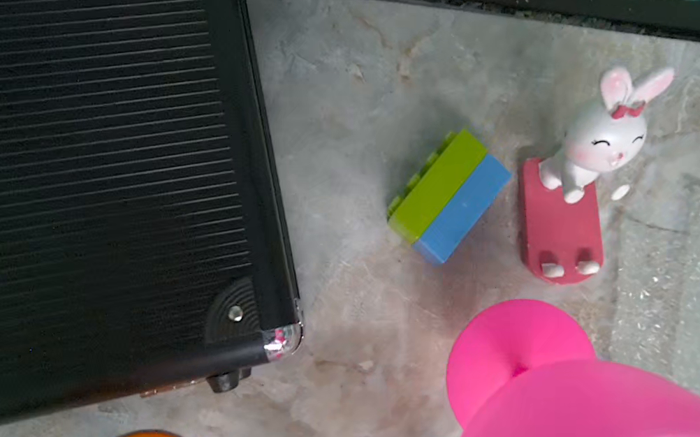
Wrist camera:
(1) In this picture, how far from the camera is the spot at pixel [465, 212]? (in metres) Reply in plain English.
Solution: Estimated at 0.261 meters.
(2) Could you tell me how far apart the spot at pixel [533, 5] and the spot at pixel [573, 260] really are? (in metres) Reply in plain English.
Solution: Around 0.165 meters, point to point.
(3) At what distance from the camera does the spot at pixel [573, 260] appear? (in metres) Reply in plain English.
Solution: Depth: 0.275 meters.
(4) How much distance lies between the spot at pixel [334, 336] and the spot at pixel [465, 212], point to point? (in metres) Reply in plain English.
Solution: I get 0.103 meters.
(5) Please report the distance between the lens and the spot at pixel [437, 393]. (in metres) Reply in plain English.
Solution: The spot at pixel [437, 393] sits about 0.275 meters away.
